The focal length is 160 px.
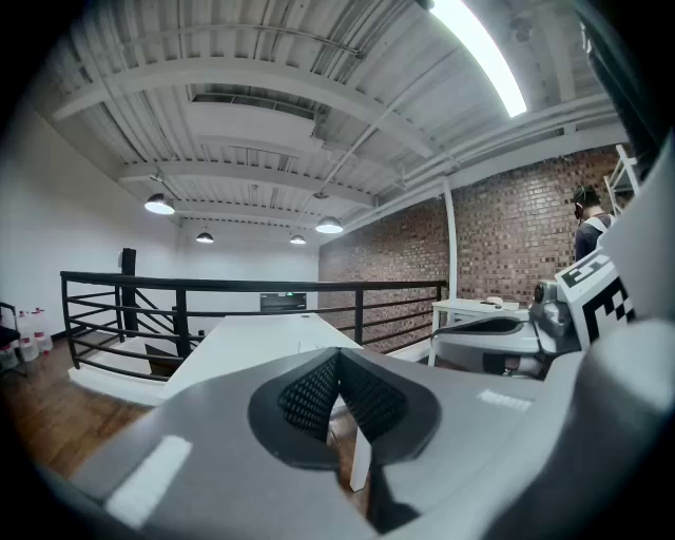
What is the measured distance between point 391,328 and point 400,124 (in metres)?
3.402

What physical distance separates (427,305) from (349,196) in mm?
2612

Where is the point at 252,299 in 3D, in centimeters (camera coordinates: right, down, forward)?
(-299.2, 109.4, 521.5)

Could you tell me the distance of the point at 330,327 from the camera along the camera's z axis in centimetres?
80.3

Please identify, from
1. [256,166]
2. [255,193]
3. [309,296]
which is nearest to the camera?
[256,166]

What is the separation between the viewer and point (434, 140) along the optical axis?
1.746m

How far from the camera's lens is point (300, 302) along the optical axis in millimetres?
6389

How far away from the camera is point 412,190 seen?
8.336 feet

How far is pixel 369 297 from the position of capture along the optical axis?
3.684m

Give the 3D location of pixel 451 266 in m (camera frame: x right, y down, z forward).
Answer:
(1.608, -0.027, 1.956)

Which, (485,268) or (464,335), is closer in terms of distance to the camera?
(464,335)

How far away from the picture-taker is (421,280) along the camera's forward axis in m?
2.543

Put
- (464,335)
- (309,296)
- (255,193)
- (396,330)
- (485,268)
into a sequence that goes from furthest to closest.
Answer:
(309,296), (255,193), (396,330), (485,268), (464,335)

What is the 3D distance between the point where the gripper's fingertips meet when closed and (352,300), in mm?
4456

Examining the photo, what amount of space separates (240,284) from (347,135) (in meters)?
2.264

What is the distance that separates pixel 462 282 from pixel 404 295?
1098 mm

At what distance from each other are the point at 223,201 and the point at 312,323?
4.744m

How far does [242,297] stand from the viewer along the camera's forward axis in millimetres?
4952

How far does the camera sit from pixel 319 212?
4768 millimetres

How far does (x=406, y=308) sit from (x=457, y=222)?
1.716 meters

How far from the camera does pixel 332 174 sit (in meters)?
2.280

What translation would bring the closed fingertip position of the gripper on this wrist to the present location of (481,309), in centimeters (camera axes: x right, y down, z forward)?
(121.3, 29.7, 94.6)

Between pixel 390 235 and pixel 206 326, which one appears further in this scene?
pixel 206 326

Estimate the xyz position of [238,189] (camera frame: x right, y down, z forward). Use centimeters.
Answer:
(-232.8, -187.5, 321.1)

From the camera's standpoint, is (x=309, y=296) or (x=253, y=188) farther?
(x=309, y=296)

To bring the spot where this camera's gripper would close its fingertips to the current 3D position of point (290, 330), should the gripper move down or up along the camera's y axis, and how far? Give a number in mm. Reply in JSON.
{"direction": "down", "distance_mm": 258}

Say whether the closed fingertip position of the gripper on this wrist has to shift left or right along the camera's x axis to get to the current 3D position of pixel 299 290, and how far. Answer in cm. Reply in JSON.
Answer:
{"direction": "left", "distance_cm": 29.4}
